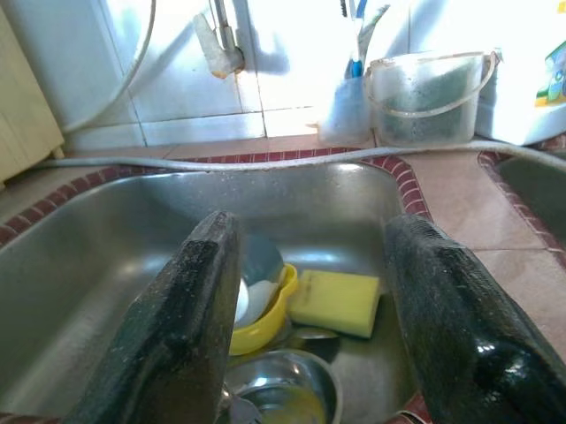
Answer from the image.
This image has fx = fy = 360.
**Question:** Would you mind estimating how wide the sponge at column 337, row 300 is?
**Answer:** 8.9 cm or so.

**Question:** Kindly provide the distance between the yellow bowl at column 248, row 339 and the sponge at column 337, row 300.
**Answer:** They're about 10.7 cm apart.

